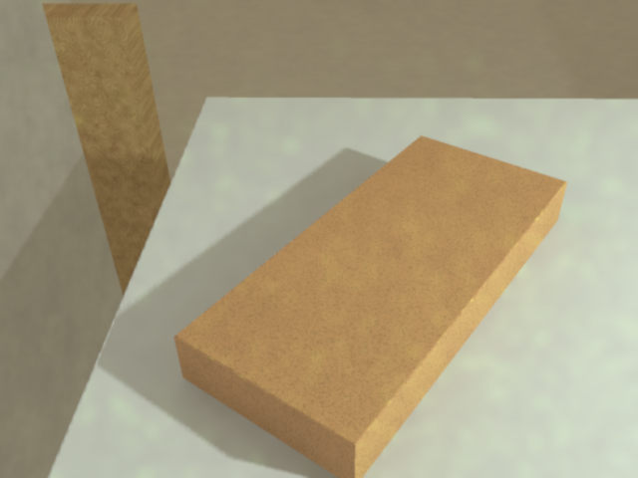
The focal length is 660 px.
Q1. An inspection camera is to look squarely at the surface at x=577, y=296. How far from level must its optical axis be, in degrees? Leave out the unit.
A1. 90

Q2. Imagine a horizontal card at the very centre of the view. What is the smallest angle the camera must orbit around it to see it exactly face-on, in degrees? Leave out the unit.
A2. 52

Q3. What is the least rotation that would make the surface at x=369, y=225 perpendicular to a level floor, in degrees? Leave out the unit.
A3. 90

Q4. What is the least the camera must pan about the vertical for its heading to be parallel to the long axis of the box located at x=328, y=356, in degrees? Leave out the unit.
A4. 38

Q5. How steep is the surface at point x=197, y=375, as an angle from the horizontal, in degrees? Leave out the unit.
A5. 90

